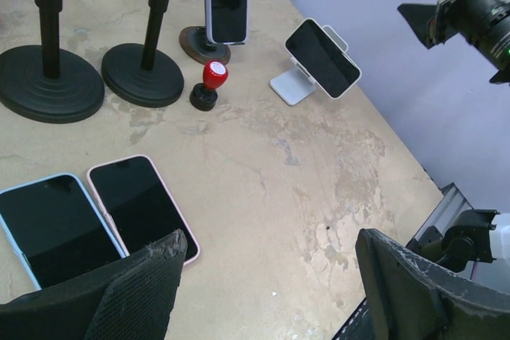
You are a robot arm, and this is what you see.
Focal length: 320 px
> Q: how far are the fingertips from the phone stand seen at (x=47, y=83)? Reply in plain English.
Looks like 0.390 m.
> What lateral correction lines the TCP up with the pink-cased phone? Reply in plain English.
Close to 0.186 m to the left.
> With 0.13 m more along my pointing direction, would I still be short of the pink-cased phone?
Yep
